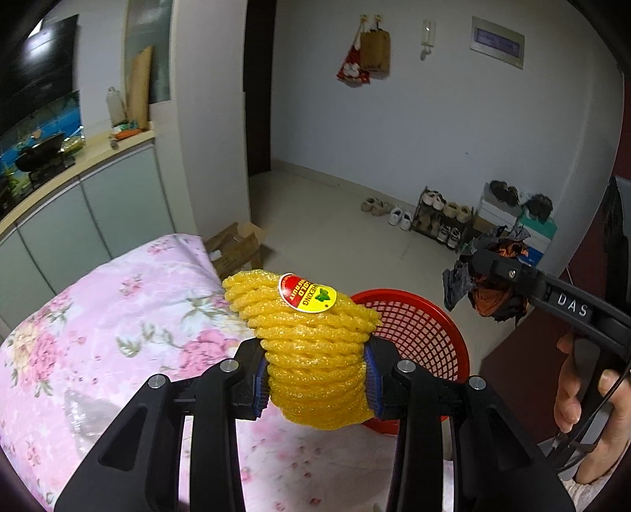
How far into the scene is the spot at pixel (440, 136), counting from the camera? 1.36 m
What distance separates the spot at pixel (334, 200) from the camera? 1.90 m
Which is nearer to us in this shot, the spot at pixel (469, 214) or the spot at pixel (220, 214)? the spot at pixel (220, 214)
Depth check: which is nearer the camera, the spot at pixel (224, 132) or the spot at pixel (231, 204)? the spot at pixel (224, 132)
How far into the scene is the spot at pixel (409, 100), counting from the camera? 1.32 m
